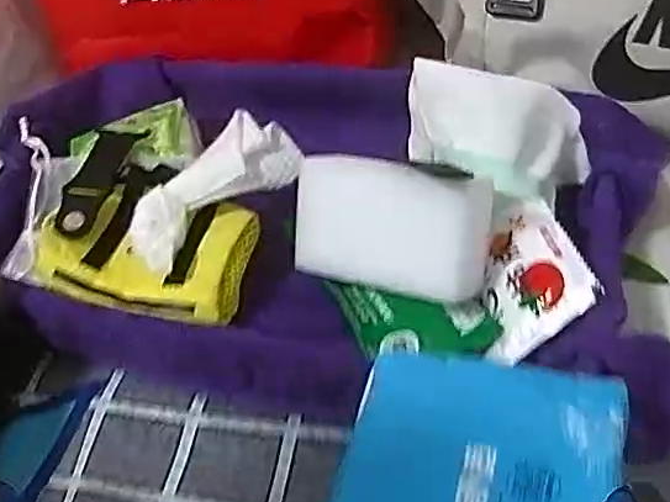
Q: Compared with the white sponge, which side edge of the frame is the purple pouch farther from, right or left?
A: left
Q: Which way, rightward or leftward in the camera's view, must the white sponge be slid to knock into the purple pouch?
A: rightward
